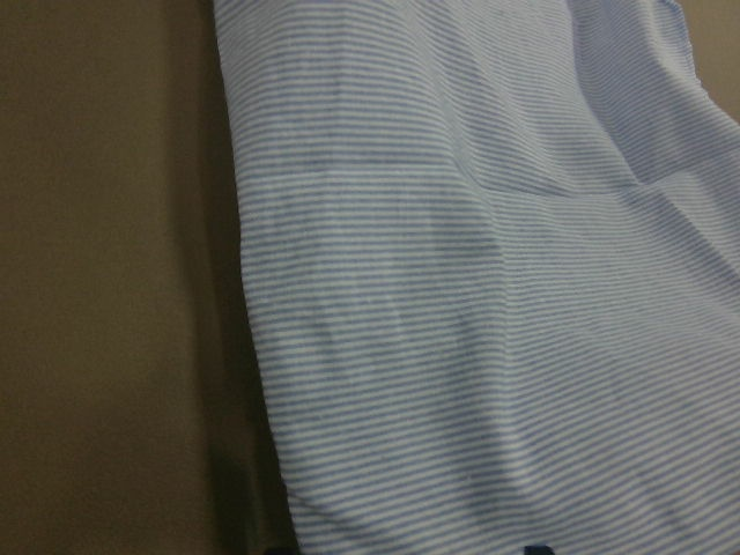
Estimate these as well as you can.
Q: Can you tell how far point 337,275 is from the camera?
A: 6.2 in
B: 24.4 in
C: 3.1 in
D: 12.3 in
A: A
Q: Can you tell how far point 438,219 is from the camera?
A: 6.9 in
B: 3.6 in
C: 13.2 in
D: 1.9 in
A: A
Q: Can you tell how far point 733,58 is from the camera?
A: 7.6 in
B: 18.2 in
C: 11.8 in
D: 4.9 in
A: B
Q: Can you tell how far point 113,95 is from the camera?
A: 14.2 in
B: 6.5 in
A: B
